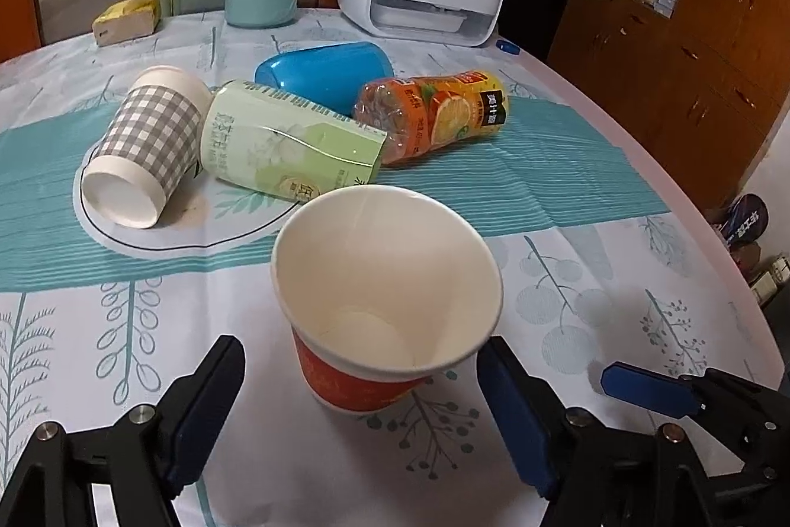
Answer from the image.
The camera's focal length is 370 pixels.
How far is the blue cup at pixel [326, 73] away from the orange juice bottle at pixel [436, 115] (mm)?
90

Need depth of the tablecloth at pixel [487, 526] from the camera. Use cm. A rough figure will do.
12

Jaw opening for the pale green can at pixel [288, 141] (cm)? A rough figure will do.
6

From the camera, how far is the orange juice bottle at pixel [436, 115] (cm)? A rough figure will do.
24

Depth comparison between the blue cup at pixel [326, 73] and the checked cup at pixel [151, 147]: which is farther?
blue cup

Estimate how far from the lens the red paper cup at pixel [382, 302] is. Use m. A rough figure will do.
0.15

